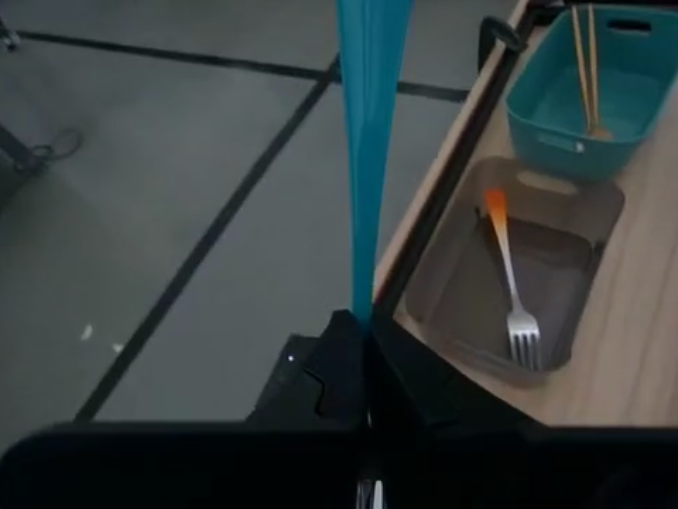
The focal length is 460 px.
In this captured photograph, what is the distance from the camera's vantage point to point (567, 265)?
46.6 cm

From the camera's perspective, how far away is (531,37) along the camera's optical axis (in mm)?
658

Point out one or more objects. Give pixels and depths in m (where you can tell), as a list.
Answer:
- blue handle (365,289)
- orange-handled fork (512,283): 0.440 m

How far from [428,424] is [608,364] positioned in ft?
1.390

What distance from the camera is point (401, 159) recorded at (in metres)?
1.772

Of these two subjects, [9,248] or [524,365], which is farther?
[9,248]

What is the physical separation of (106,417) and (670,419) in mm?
1540

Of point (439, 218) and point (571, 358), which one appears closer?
point (571, 358)

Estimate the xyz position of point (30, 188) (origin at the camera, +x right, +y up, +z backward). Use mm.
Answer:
(-1542, 329, -2231)

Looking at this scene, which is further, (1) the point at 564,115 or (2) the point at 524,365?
(1) the point at 564,115

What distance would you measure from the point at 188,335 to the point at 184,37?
6.369ft

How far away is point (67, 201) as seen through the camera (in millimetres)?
2106

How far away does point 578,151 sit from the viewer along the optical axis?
46.9 cm

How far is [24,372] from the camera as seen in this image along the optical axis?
1.626 metres

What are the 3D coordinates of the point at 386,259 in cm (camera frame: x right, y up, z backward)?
(5.1, -0.5, -49.5)

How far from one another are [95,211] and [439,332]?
6.523 ft

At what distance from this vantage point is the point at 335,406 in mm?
63

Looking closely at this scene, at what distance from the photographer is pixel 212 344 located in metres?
1.511
